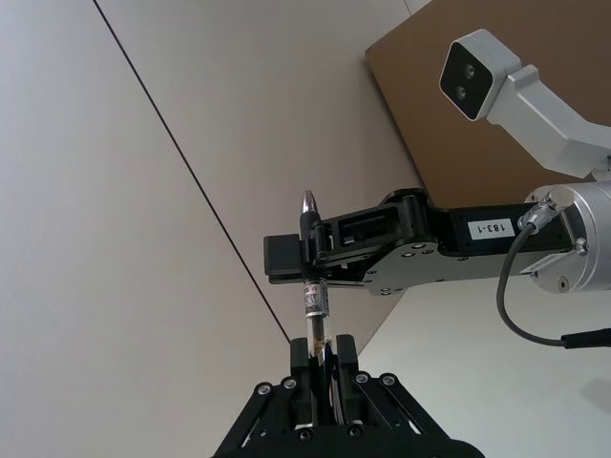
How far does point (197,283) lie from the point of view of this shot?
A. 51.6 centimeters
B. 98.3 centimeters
A. 51.6 centimeters
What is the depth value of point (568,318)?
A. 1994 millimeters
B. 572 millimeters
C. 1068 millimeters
B. 572 millimeters
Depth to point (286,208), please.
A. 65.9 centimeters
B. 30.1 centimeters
A. 65.9 centimeters
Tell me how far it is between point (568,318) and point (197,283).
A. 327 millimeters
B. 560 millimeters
B. 560 millimeters
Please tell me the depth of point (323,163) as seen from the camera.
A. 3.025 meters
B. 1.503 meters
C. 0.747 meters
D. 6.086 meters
C. 0.747 meters
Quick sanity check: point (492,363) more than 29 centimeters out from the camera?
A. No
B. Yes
B. Yes
